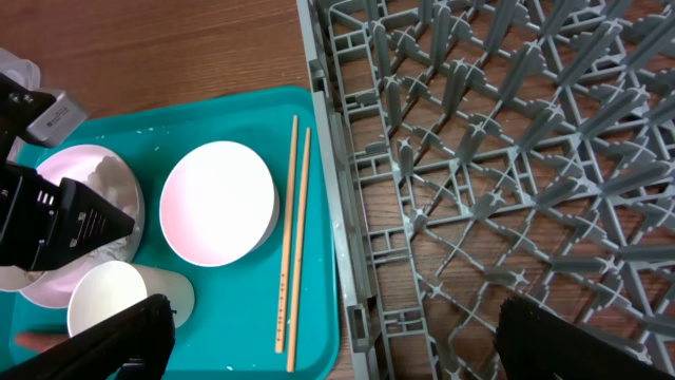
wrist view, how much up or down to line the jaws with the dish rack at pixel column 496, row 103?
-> 0.8 centimetres up
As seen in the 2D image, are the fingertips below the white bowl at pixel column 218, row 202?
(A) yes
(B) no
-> A
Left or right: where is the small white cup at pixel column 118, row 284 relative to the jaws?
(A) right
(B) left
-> B
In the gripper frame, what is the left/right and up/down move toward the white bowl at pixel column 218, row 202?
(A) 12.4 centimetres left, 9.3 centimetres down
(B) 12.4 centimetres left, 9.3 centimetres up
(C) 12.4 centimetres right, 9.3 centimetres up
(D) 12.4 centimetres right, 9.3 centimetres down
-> A
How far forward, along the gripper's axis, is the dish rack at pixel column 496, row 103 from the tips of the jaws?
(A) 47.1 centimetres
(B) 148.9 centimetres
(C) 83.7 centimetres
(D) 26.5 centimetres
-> D
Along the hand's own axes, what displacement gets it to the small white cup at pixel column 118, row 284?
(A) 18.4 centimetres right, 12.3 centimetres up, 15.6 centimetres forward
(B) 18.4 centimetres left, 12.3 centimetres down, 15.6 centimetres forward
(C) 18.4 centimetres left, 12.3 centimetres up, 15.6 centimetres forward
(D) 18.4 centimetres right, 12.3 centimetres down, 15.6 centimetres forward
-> B
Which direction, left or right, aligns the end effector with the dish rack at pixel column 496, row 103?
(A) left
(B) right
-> B
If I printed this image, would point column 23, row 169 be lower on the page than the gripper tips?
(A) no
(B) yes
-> A
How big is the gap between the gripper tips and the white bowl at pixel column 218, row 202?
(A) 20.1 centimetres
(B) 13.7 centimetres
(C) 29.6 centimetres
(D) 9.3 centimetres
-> C
